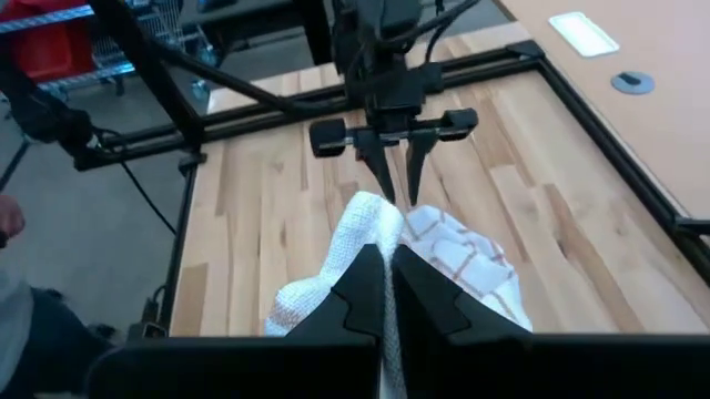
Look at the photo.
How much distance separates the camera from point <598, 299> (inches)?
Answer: That's 18.0 in.
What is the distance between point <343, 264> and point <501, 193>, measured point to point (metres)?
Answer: It's about 0.527 m.
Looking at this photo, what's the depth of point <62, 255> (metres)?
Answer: Point <62, 255> sits about 1.749 m away.
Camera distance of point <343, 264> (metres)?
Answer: 0.110 m.
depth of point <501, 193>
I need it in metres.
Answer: Roughly 0.577 m.
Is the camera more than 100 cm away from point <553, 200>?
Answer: No
